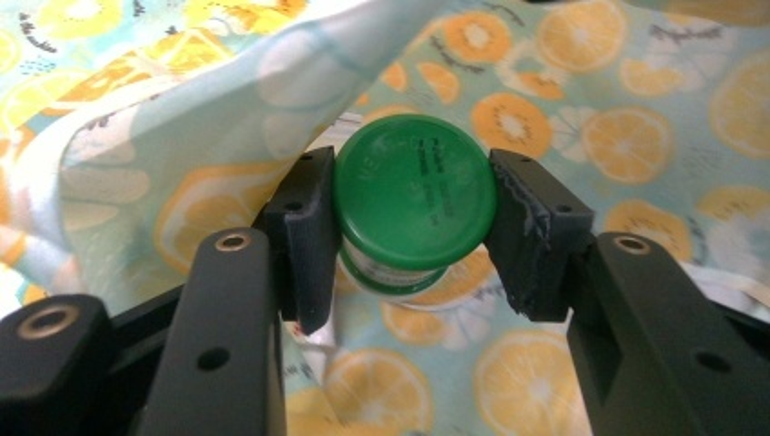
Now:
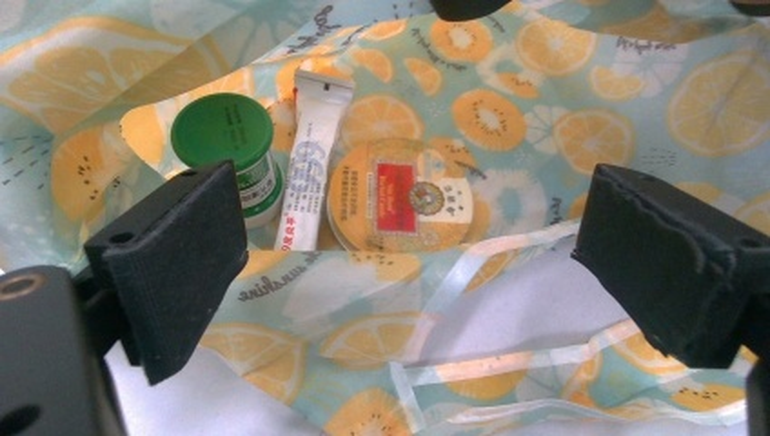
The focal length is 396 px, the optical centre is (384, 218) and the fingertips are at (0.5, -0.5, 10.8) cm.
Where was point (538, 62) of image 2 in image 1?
[562, 58]
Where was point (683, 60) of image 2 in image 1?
[730, 50]
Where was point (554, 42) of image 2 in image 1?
[579, 34]
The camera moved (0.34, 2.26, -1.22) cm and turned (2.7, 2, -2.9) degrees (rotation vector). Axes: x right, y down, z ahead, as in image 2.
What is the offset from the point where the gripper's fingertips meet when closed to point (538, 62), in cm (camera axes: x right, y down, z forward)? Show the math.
In image 1: (562, 58)
Lens distortion: small
With the camera's turn undone = (562, 58) rotated by (-2.7, -2, 2.9) degrees = (550, 90)
Disparity in y = 90 - 62 = 28 px
Pixels from centre = 90 - 218 = -128 px
Depth = (focal length * move down - pixels from centre * move ahead) / disparity = (396 * 2.26 - (-128) * (-1.22)) / 28 = (894.96 - 156.16) / 28 = 738.8 / 28 = 26.4 cm
Right of the camera = (x - centre x) * depth / focal length = (538 - 384) * 26.4 / 396 = 10.3 cm
Down from the camera = (y - centre y) * depth / focal length = (62 - 218) * 26.4 / 396 = -10.4 cm
From the fingertips = (right, down, depth) - fingertips = (10.3, -10.4, 26.4) - (0.5, -0.5, 10.8) = (9.8, -9.9, 15.6) cm
Between the fingers? no
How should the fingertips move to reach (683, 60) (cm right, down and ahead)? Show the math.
In image 1: (730, 50)
Lens distortion: small
With the camera's turn undone = (730, 50) rotated by (-2.7, -2, 2.9) degrees = (708, 93)
Disparity in y = 93 - 60 = 33 px
Pixels from centre = 93 - 218 = -125 px
Depth = (focal length * move down - pixels from centre * move ahead) / disparity = (396 * 2.26 - (-125) * (-1.22)) / 33 = (894.96 - 152.5) / 33 = 742.46 / 33 = 22.5 cm
Right of the camera ~ 17.2 cm
Down from the camera ~ -9.1 cm
From the fingertips = (right, down, depth) - fingertips = (17.2, -9.1, 22.5) - (0.5, -0.5, 10.8) = (16.7, -8.6, 11.7) cm
Between the fingers? no
